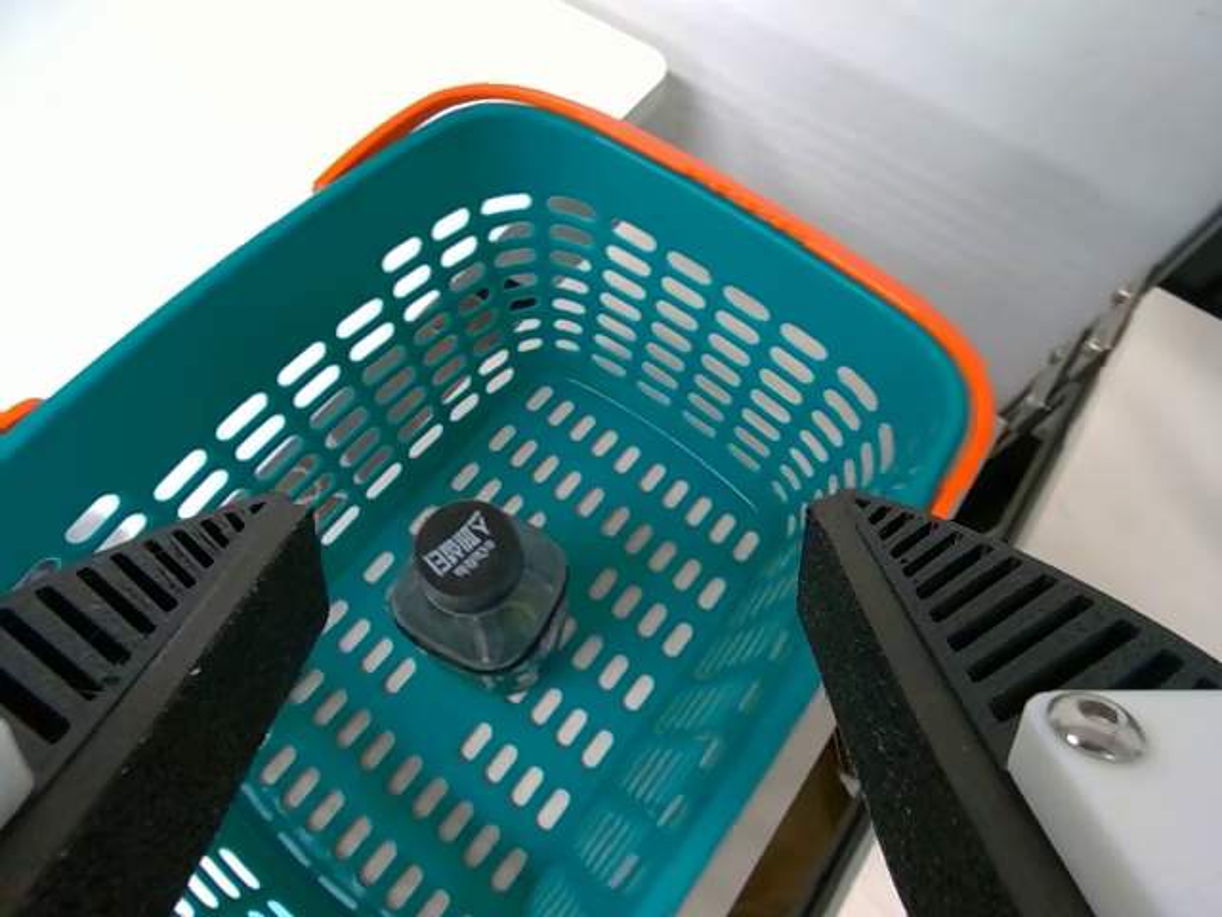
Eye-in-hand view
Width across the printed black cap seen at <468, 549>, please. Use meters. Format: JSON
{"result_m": 0.039}
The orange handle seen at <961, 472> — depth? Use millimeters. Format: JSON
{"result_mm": 253}
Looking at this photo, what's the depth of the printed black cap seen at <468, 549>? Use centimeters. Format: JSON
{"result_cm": 27.2}
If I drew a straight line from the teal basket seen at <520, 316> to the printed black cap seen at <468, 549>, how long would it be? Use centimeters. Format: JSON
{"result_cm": 20.4}
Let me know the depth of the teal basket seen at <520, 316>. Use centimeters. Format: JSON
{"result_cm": 44.1}
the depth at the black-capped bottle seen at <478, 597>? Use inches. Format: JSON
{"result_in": 10.5}
